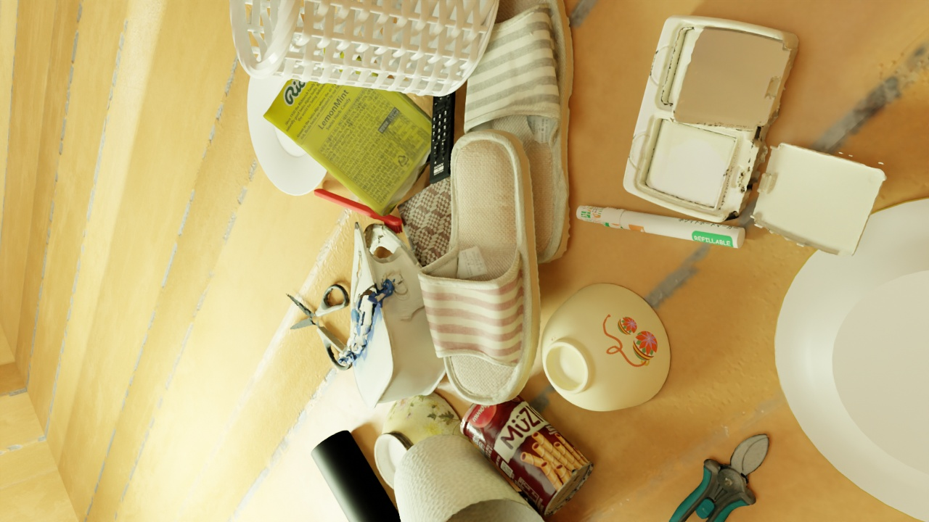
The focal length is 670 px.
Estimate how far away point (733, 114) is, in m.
0.41
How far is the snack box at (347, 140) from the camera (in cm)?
72.4
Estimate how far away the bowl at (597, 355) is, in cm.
59.2
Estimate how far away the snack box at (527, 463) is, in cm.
66.8
